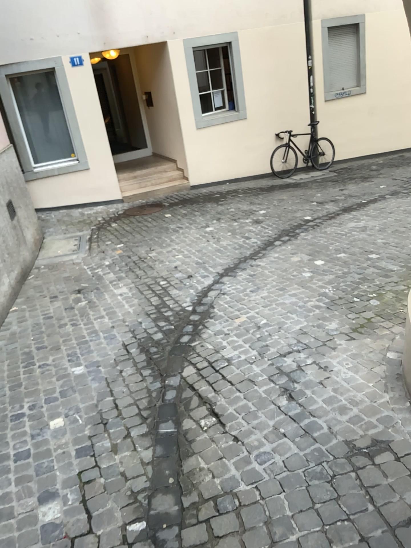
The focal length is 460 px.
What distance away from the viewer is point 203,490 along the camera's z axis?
206cm

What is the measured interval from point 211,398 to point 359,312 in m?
1.45

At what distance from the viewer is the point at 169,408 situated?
8.86ft

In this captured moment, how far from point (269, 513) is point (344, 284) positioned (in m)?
2.56

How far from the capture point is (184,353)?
10.8ft

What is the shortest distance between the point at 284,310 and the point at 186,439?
1554 millimetres

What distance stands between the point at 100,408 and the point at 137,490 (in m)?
0.75

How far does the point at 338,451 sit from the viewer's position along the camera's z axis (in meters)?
2.11

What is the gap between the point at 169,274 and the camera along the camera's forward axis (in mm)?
4902

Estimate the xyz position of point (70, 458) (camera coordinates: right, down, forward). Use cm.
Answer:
(-70, 99, 239)

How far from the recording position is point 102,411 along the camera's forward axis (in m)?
2.76

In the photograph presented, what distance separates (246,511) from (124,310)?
2.50 m

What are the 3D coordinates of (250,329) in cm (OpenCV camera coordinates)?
(34, 46, 344)

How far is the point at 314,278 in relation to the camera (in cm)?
429

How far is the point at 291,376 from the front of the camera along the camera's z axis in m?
2.75

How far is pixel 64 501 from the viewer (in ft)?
6.98

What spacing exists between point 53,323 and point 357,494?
2.97 m

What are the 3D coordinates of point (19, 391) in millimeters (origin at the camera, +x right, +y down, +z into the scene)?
(-1238, 827, 3072)
